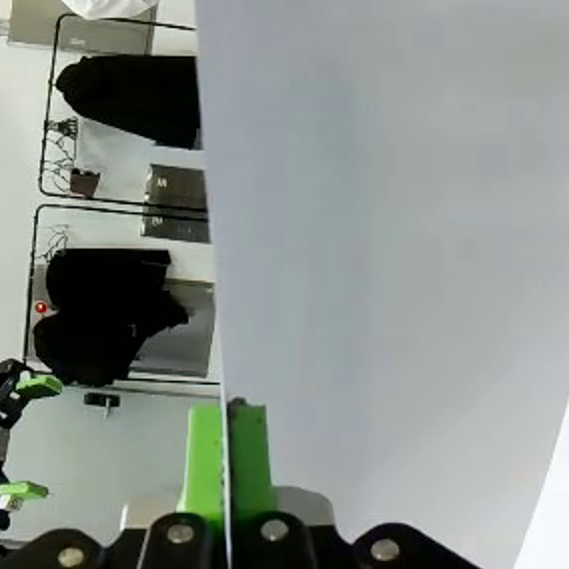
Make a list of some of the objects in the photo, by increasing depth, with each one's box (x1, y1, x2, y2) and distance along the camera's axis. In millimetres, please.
1. black garment: [56, 56, 200, 148]; 3935 mm
2. black metal clothing rack: [36, 12, 206, 218]; 4277 mm
3. black garment: [32, 248, 188, 387]; 4402 mm

